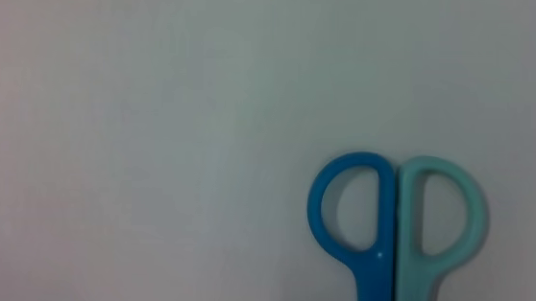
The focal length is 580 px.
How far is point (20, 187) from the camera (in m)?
0.196
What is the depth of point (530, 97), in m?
0.187
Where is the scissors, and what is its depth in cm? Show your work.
Position in the image: (394, 271)
Endpoints: (313, 234), (485, 234)
Size in the image = 485 - 313 = 172 px
Actual size ≈ 5.3 cm
Depth = focal length * actual size / size in the image = 580 * 5.3 / 172 = 17.9 cm
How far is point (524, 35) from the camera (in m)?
0.189
